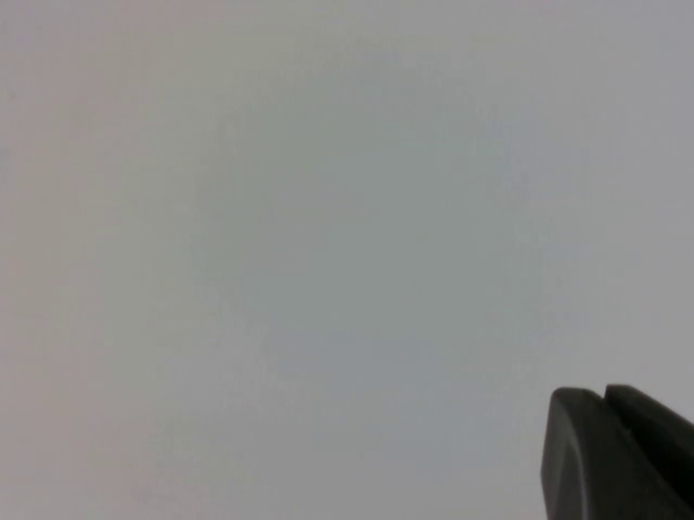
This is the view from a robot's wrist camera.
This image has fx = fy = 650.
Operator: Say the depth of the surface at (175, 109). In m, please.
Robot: 0.318 metres
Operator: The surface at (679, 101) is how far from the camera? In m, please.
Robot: 0.316 metres
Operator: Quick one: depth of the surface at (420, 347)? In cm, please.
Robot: 32.8 centimetres
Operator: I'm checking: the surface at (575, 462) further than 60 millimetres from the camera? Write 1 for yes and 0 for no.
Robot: 1
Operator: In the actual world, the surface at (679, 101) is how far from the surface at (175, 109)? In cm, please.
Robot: 24.2 centimetres
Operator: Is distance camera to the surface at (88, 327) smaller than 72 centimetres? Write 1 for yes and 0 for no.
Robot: 1
